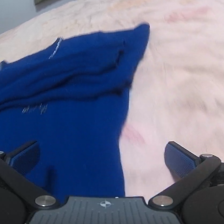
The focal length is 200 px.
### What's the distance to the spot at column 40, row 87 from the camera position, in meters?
0.267 meters.

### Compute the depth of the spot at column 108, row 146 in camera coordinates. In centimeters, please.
17.2 centimeters.

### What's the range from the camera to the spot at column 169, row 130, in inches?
6.4 inches.

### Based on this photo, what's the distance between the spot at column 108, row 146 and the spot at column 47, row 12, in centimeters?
73.7 centimeters.

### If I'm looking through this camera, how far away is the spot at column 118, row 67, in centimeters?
23.7 centimeters.

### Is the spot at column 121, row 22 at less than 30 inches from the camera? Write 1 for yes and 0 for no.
1

